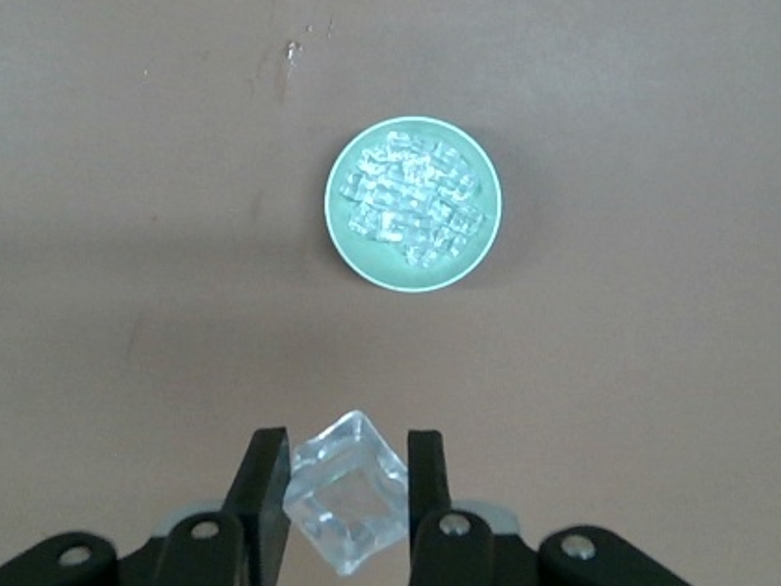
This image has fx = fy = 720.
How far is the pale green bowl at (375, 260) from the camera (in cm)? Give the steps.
Real size ≈ 13.8 cm
Edge pixels: (413, 117), (413, 292)
Size in the image = 292 - 117 = 175 px
Distance from the camera = focal length * real size / size in the image = 720 * 13.8 / 175 = 56.8 cm
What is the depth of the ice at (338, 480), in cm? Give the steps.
Real size ≈ 3.2 cm
Edge pixels: (311, 440), (385, 548)
Size in the image = sqrt((385 - 311)^2 + (548 - 440)^2) = 131 px
Distance from the camera = focal length * real size / size in the image = 720 * 3.2 / 131 = 17.6 cm
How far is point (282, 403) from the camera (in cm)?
62.2
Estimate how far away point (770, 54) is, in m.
0.578
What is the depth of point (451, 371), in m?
0.614
